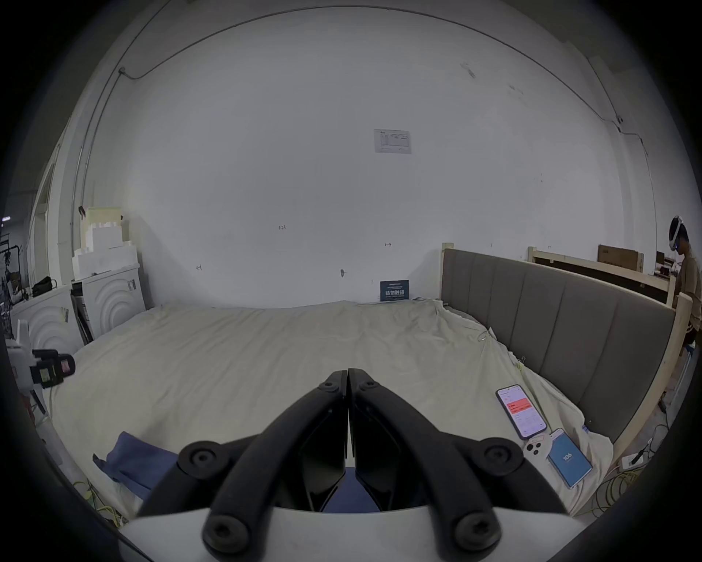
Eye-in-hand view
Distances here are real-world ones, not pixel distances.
(1) So how far is pixel (x=388, y=350) from pixel (x=498, y=247)? No need to be exact. Tell me briefly.
Solution: 1150 millimetres or so.
(2) what is distance of pixel (x=441, y=131) to the camera
No need to be exact. Tell me briefly.
Solution: I'd estimate 1030 millimetres.
(3) Please tell me whether pixel (x=388, y=350) or pixel (x=309, y=386) is farther from the camera. Tell me briefly.
Solution: I'd go with pixel (x=388, y=350).
(4) How far does pixel (x=460, y=236) lie from the point of view of this shot? No need to be exact. Tell me briefly.
Solution: Estimated at 1180 millimetres.
(5) Find the distance between pixel (x=347, y=247) and the camera. No need to be exact. Tell me briefly.
Solution: Looks like 1179 millimetres.
(6) How far does the camera sit from pixel (x=498, y=247)? No need to be exact. Tell me briefly.
Solution: About 1200 millimetres from the camera.
(7) Any idea how far pixel (x=309, y=386) is from pixel (x=441, y=131)? No need to be exact. Tell me briefly.
Solution: ~1518 millimetres
(8) Compute the depth of pixel (x=390, y=241) in camera coordinates. No need to be exact. Tell me briefly.
Solution: 1178 millimetres.
